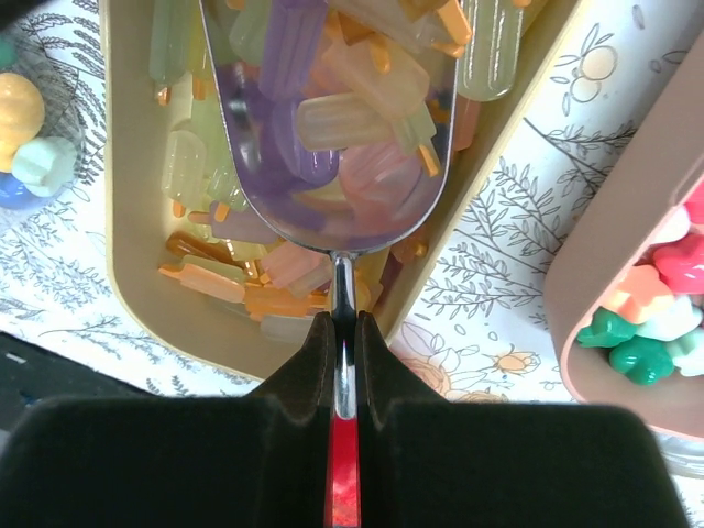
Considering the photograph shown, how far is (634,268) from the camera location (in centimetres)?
15.3

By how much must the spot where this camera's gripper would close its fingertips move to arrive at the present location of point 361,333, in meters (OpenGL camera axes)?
(0.004, 0.001, 0.030)

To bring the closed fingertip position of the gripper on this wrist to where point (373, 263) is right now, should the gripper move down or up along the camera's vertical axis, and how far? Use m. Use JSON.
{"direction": "up", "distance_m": 0.021}

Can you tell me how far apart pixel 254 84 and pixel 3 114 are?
9.4 centimetres

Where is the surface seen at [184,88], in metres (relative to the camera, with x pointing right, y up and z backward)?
(-0.055, 0.059, -0.141)

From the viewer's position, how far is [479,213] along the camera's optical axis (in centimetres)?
16.5

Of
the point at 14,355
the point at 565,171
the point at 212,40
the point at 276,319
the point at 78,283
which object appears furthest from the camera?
the point at 14,355

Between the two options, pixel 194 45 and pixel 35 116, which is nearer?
pixel 194 45

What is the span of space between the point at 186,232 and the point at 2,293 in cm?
14.1

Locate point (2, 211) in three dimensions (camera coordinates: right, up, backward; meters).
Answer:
(-0.163, 0.027, -0.200)

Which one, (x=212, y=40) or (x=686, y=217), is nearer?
(x=212, y=40)

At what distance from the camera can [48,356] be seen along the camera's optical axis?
0.270 m

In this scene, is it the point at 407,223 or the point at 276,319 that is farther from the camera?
the point at 276,319

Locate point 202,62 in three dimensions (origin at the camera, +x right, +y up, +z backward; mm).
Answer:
(-44, 61, -127)

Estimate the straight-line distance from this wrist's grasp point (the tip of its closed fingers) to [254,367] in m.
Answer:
0.050

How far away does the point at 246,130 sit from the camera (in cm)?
11.9

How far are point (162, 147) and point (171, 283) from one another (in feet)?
0.181

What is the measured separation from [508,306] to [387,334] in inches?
2.46

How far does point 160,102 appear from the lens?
135mm

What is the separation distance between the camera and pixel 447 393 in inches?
9.01

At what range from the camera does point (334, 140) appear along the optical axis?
0.126m

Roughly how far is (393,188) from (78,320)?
205mm

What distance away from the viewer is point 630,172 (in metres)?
0.127

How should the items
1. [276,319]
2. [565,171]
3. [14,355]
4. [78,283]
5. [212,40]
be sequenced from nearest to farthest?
1. [212,40]
2. [565,171]
3. [276,319]
4. [78,283]
5. [14,355]

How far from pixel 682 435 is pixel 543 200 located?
3.96 inches

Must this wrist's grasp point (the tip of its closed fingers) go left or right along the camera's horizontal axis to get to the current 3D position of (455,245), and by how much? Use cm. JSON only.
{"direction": "right", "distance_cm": 4.3}

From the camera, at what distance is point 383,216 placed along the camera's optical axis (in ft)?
0.432
